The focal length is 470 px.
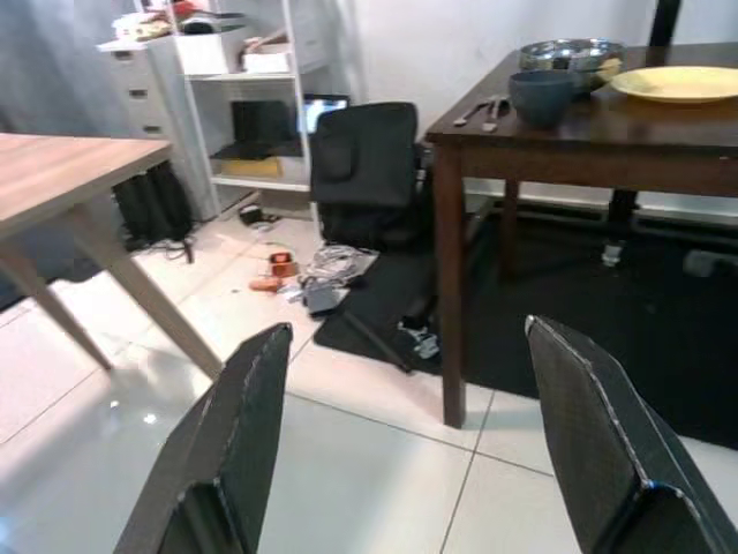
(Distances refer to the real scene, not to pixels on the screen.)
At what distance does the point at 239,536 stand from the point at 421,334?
1079mm

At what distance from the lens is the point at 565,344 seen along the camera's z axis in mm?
92

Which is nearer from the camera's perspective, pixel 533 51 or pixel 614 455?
pixel 614 455

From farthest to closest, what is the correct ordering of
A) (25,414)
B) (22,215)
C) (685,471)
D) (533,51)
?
1. (25,414)
2. (533,51)
3. (22,215)
4. (685,471)

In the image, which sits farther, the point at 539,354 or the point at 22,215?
the point at 22,215

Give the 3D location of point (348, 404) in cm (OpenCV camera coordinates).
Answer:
(-5.2, 28.8, 104.9)

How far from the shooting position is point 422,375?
3.611 ft

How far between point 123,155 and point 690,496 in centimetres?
78.6

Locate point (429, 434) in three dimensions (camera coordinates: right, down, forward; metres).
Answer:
(0.117, 0.325, 0.959)

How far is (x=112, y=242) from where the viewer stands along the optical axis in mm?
704

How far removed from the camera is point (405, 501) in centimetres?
84.6

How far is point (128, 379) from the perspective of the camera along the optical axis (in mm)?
1212

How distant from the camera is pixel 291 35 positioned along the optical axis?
1407 mm

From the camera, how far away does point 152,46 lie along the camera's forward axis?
1547 mm

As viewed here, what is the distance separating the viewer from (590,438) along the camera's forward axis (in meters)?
0.079

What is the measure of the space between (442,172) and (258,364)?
64.4 cm

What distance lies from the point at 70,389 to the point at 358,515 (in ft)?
2.793
